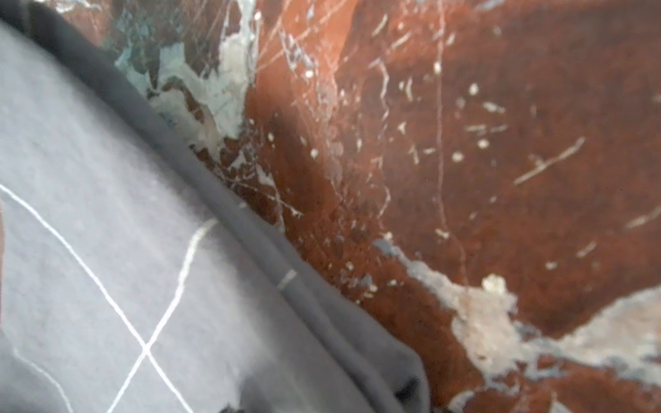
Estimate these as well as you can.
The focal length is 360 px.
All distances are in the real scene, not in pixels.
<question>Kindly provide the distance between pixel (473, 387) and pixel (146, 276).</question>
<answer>It comes to 0.099 meters.</answer>
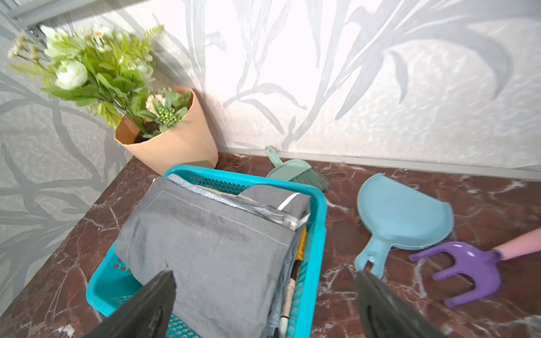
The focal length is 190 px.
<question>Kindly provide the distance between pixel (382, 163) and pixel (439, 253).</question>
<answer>It comes to 0.192 meters.</answer>
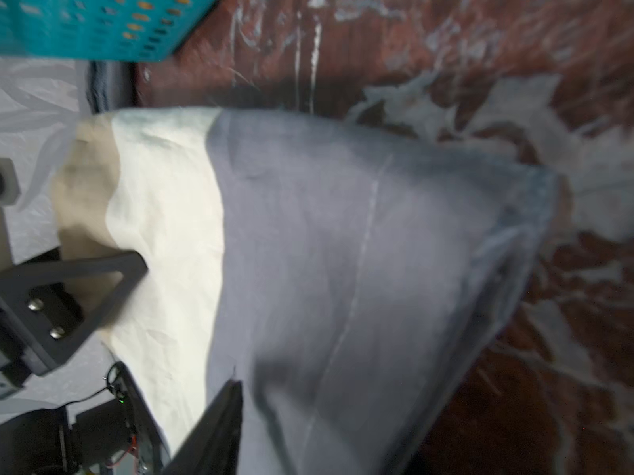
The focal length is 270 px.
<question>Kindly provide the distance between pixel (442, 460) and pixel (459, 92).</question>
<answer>It comes to 0.097 meters.</answer>
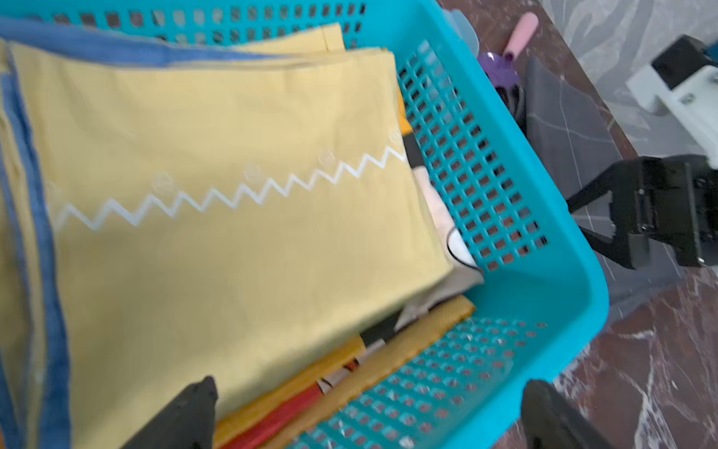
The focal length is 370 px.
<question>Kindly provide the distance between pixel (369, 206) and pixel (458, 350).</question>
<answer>It comes to 0.102 meters.</answer>
